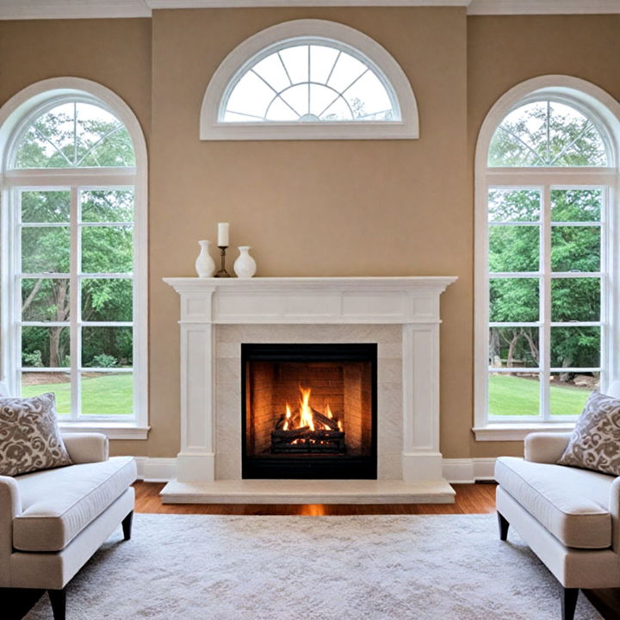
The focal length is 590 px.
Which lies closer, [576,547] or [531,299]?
[576,547]

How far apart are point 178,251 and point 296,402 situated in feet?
4.76

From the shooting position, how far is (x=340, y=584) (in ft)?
9.17

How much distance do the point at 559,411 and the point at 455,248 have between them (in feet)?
5.23

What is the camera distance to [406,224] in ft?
14.3

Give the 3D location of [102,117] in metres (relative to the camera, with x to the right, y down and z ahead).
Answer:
(-1.66, -1.54, 4.70)

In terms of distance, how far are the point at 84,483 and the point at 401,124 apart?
3207 mm

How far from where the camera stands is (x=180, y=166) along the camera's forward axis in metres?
4.39

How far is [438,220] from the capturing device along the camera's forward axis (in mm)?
4363

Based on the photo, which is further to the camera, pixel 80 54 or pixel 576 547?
pixel 80 54

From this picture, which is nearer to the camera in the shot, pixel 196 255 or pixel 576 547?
pixel 576 547

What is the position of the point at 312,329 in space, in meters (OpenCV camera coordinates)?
(0.02, 0.14, 4.29)

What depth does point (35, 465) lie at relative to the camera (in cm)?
304

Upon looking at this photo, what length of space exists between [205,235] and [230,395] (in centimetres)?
121

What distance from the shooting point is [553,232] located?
4680 millimetres

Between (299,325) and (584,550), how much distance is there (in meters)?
2.39

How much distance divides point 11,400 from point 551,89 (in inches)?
171

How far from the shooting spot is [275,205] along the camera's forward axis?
439 cm

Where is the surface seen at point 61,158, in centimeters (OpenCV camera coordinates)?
(-200, -122, 473)

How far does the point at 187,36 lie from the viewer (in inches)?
171

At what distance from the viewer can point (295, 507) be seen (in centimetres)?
391
